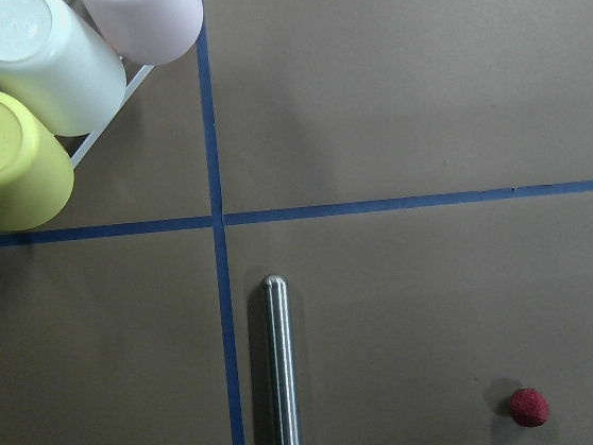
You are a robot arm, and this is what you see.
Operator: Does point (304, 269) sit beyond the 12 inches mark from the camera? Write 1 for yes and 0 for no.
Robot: 1
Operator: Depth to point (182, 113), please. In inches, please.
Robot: 16.8
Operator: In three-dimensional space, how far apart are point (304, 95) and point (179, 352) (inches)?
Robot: 9.6
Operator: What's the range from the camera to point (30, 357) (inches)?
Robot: 15.4
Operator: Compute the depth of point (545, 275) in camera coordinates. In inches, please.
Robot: 17.2
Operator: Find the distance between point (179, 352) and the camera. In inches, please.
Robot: 15.9
